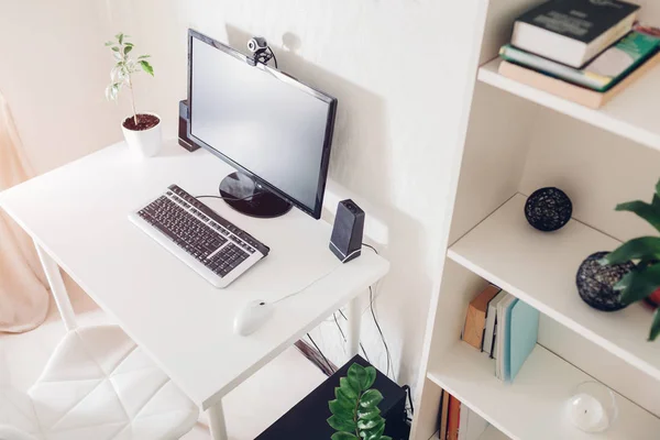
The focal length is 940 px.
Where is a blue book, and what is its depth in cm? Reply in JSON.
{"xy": [521, 336], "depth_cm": 229.7}
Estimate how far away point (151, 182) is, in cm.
270.4
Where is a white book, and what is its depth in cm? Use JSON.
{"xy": [492, 322], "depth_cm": 229.9}
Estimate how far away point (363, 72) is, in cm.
234.6
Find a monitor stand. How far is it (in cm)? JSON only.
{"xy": [252, 197], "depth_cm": 264.9}
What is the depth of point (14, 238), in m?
3.157
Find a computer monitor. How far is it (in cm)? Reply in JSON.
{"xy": [259, 129], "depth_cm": 251.6}
